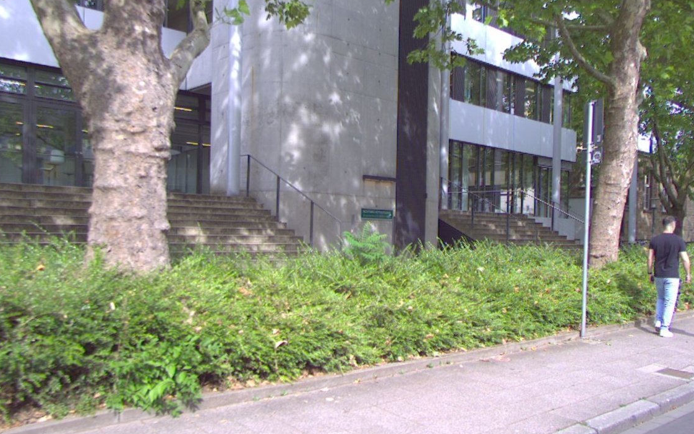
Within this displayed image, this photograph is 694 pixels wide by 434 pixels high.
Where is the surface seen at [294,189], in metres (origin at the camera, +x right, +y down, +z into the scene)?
(-1.35, -0.66, 15.68)

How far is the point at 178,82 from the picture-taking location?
18.2 ft

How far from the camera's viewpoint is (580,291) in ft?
31.1

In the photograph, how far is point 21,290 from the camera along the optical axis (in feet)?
13.1

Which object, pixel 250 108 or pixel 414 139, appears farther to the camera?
pixel 414 139

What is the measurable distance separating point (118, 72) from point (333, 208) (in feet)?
37.3

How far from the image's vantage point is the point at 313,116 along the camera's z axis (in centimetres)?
1584

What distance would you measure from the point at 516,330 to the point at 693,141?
1539 inches

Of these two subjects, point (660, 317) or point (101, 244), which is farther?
point (660, 317)

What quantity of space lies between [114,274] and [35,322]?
0.99 meters

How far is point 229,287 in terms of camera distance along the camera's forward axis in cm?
605

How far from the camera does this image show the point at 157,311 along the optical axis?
14.6ft

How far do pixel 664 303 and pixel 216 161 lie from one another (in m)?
11.8

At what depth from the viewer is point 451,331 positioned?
6.96 m

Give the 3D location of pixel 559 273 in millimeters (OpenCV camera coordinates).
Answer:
(3368, 863, 9795)

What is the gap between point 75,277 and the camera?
13.8ft

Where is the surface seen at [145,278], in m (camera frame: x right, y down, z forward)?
(-1.58, 0.46, 4.75)

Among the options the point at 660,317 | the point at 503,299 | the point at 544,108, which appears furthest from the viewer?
the point at 544,108

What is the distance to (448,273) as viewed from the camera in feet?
28.7

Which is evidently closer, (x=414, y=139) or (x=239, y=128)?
(x=239, y=128)

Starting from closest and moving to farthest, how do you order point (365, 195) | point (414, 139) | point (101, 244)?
1. point (101, 244)
2. point (365, 195)
3. point (414, 139)

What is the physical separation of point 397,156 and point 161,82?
13.0 meters

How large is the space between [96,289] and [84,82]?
5.91 ft
